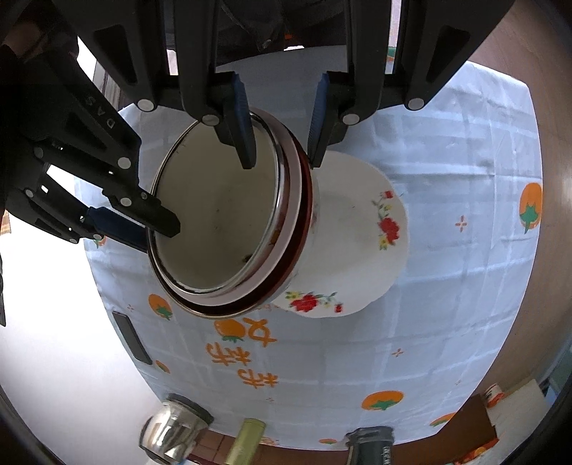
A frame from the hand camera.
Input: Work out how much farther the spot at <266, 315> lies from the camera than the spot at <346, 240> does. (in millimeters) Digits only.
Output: 59
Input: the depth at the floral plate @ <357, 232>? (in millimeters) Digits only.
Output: 230
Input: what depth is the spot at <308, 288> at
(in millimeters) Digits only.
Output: 242
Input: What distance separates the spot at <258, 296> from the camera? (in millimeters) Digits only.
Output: 97
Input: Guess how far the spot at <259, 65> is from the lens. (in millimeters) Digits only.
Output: 229
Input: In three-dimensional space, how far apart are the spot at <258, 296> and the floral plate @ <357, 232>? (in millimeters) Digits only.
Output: 163
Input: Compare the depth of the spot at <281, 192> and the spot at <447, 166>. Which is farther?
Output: spot at <447, 166>
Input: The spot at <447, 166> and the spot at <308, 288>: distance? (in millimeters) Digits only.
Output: 226
